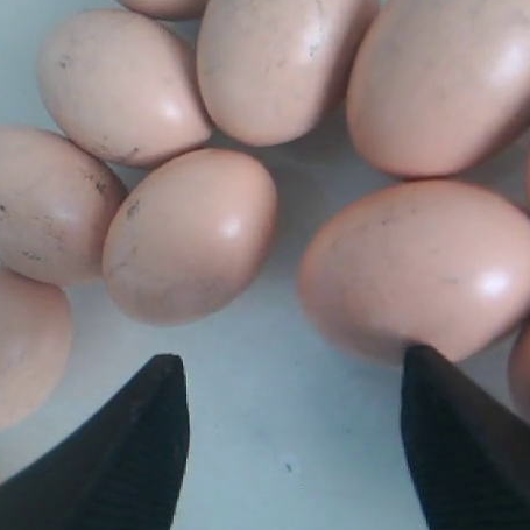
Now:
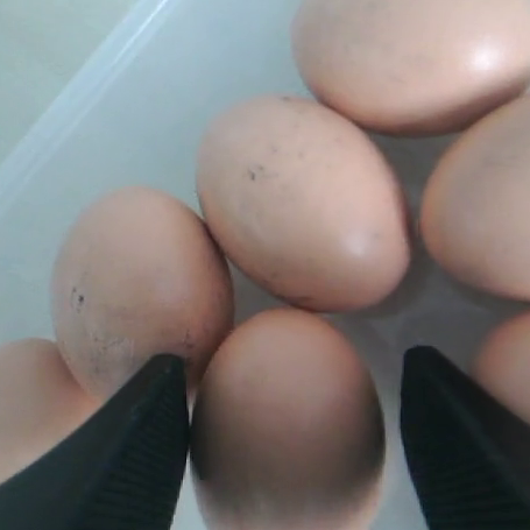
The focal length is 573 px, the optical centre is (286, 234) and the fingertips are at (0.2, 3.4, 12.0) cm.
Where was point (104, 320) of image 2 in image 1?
[26, 224]
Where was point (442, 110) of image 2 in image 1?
out of view
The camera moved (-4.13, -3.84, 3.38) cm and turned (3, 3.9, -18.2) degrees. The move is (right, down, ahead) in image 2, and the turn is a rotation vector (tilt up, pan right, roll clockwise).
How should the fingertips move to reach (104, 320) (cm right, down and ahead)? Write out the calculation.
Same point in image 1: (26, 224)
Lens distortion: small
With the camera's turn undone = (26, 224) rotated by (-3, -3.9, 18.2) degrees = (-9, 164)
Parallax in y = 164 − 320 = -156 px
Pixels from centre = 164 − 234 = -70 px
Depth = (focal length × move down − pixels from centre × move ahead) / parallax = (573 × (-3.84) − (-70) × 3.38) / (-156) = (-2200.32 − (-236.6)) / (-156) = -1963.72 / (-156) = 12.6 cm
Right of the camera = (x − centre x) × depth / focal length = (104 − 286) × 12.6 / 573 = -4.0 cm
Down from the camera = (y − centre y) × depth / focal length = (320 − 234) × 12.6 / 573 = 1.9 cm
Offset = (right, down, depth) − fingertips = (-4.0, 1.9, 12.6) − (0.2, 3.4, 12.0) = (-4.2, -1.5, 0.6) cm
Would the fingertips close on that exact spot? maybe
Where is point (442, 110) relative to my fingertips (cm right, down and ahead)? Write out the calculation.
Same point in image 1: out of view, so can't triangulate
Depth by eye ≈ 12.1 cm
Right of the camera = (x − centre x) × depth / focal length = (442 − 286) × 12.1 / 573 = 3.3 cm
Down from the camera = (y − centre y) × depth / focal length = (110 − 234) × 12.1 / 573 = -2.6 cm
Offset = (right, down, depth) − fingertips = (3.3, -2.6, 12.1) − (0.2, 3.4, 12.0) = (3.1, -6.0, 0.1) cm
Would the fingertips close on that exact spot? no
